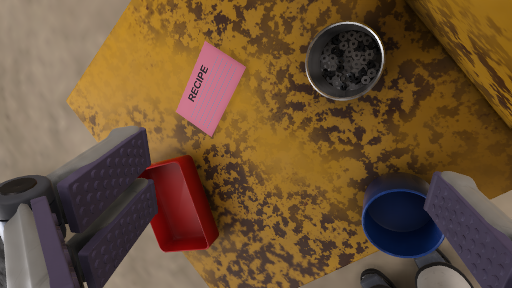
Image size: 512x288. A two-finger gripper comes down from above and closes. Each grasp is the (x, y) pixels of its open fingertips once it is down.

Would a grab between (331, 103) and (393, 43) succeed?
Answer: Yes

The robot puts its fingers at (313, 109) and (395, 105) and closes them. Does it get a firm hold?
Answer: No

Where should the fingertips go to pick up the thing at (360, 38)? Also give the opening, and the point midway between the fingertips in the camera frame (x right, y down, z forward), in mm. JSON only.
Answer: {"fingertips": [[310, 41], [392, 56]], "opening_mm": 90, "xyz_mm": [104, -106, 328]}

